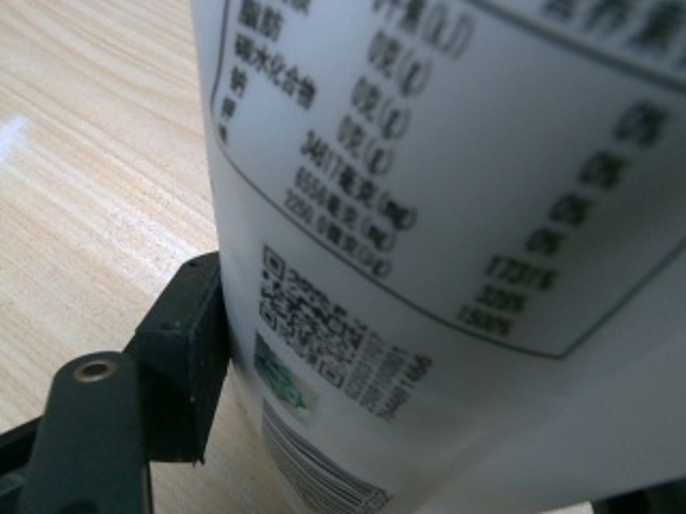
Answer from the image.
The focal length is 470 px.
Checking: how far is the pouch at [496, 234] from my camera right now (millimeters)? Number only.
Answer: 38
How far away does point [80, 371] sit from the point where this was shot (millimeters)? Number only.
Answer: 69
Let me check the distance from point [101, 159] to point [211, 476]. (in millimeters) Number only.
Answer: 115
